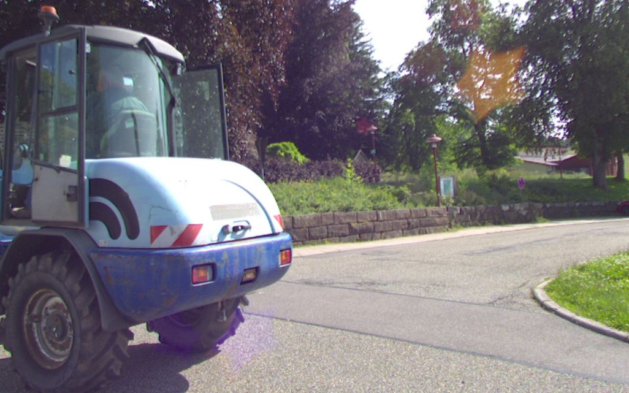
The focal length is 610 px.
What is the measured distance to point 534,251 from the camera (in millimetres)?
13047

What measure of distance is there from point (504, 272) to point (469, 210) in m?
17.1

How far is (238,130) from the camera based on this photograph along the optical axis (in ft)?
17.8

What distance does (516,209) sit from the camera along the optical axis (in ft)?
97.6

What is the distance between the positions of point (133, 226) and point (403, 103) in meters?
68.8

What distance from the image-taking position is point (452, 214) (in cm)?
2549

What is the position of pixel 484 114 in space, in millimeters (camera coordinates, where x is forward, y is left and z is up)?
(68626, -18775, 8814)

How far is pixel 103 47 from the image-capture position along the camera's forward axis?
3967 millimetres

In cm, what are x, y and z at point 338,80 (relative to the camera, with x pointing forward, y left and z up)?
(6172, -238, 1138)

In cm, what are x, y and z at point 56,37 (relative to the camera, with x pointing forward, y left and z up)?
(451, 195, 116)

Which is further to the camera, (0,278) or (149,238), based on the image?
(0,278)

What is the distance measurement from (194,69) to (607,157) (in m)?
43.7

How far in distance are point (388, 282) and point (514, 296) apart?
1.95 metres

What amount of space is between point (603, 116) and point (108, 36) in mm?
44437

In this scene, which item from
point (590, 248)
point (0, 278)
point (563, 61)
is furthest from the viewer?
point (563, 61)

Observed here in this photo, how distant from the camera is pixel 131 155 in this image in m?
4.29

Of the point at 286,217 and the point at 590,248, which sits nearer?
the point at 286,217

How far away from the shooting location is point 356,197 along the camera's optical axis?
22023mm

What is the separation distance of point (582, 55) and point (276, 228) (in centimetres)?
3794

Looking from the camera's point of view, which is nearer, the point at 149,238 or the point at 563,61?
the point at 149,238

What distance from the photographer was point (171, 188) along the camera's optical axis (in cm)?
383

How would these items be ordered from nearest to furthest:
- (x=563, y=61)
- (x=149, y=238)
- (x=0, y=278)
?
(x=149, y=238), (x=0, y=278), (x=563, y=61)

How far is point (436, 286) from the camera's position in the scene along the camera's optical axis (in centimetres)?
875
